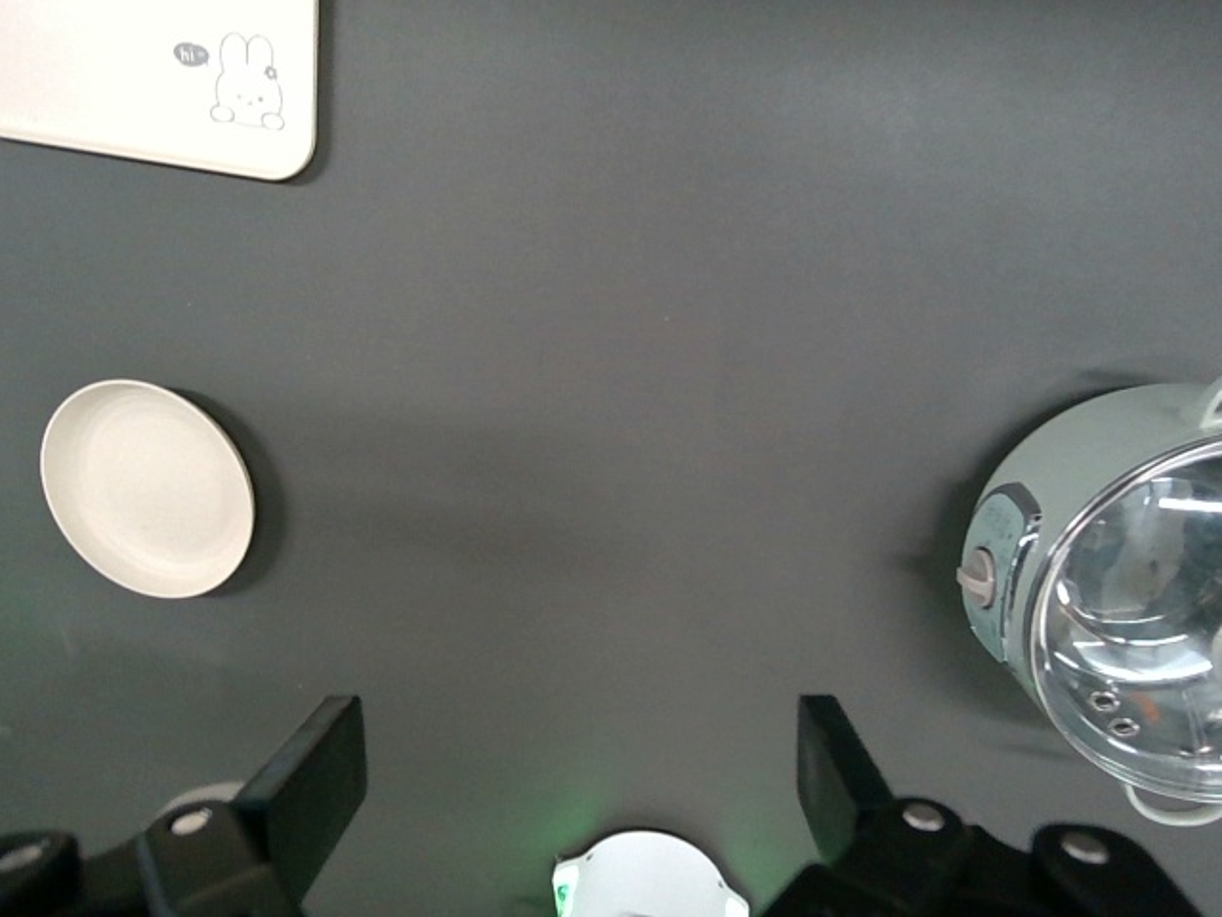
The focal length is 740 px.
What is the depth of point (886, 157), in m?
0.505
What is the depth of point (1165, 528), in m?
0.518
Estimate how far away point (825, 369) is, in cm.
55.3
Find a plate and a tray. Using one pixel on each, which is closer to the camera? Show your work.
Plate: at (147, 488), depth ≈ 66.0 cm
Tray: at (163, 77), depth ≈ 55.6 cm
Comparison: 55.6 < 66.0
Answer: tray
